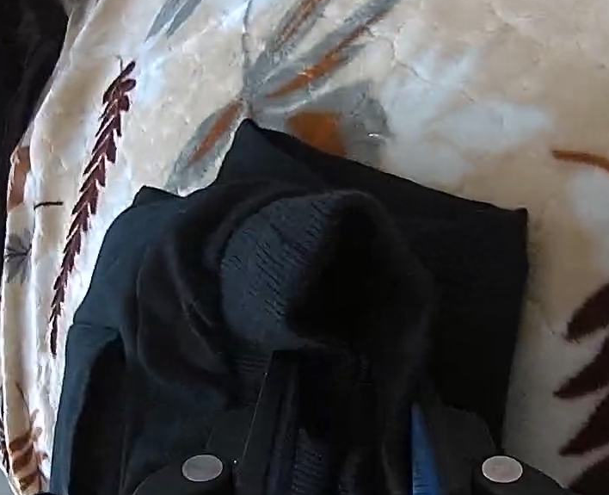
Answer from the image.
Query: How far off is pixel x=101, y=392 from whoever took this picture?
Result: 17.5 cm
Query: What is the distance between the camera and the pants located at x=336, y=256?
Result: 11.6 cm
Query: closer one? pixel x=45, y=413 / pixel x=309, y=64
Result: Pixel x=309, y=64
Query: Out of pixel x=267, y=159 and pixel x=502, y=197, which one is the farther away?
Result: Pixel x=267, y=159
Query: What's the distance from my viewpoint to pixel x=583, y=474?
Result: 10.3 cm
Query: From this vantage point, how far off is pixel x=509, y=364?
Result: 11.8 cm
